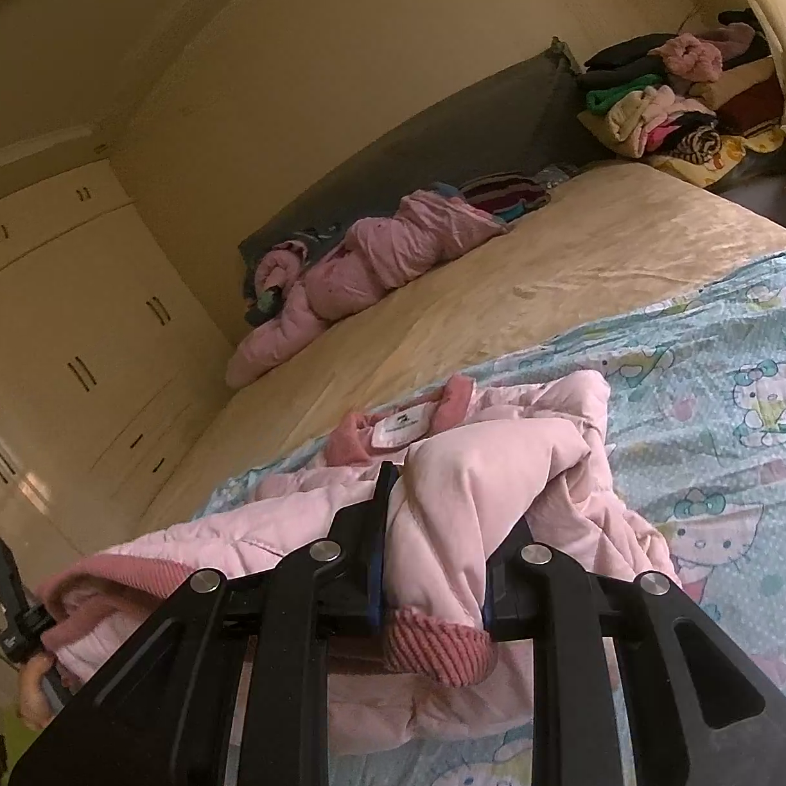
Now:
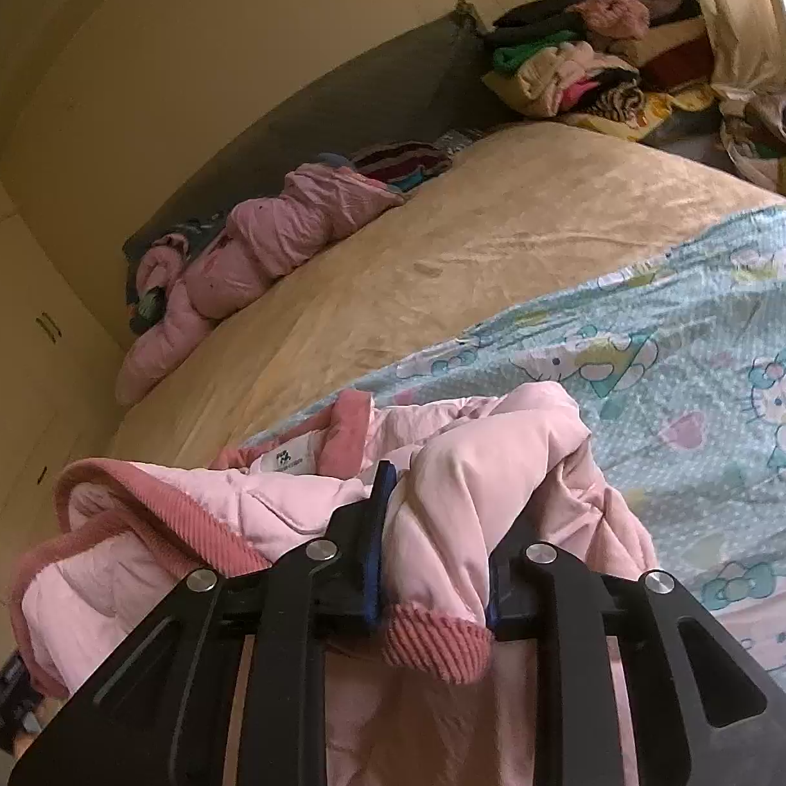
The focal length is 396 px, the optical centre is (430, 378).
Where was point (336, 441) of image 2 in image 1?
[448, 405]
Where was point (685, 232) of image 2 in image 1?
[720, 272]
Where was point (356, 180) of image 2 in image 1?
[465, 209]
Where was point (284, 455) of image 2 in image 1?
[403, 418]
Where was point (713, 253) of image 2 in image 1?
[735, 289]
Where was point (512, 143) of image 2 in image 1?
[603, 182]
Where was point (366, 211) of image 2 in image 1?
[473, 238]
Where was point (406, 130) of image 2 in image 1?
[510, 162]
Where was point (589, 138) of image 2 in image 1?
[667, 183]
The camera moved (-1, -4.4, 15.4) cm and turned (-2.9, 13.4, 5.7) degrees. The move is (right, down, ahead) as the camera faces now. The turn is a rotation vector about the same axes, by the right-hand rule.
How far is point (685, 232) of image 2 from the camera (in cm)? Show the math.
In image 1: (720, 272)
Lens distortion: too large to triangulate
Estimated depth: about 37.3 cm
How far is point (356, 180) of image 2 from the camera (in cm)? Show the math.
In image 1: (465, 209)
Lens distortion: too large to triangulate
Estimated depth: about 98.5 cm
